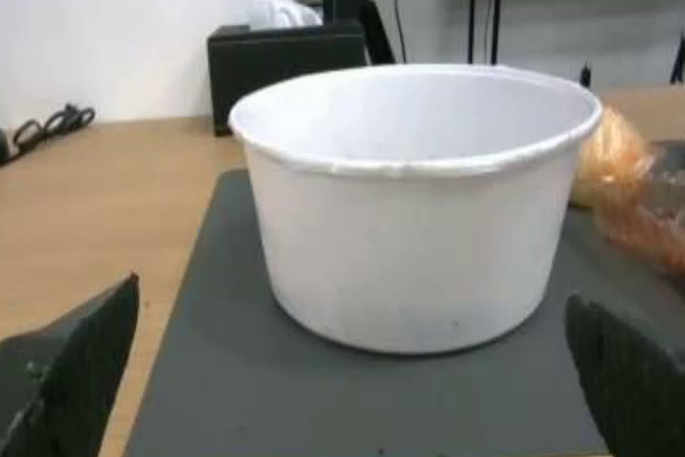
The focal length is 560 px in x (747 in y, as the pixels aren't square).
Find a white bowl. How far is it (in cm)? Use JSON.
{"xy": [415, 202], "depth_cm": 26.7}
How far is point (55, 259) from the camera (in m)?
0.465
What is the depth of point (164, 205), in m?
0.548
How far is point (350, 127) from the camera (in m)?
0.454
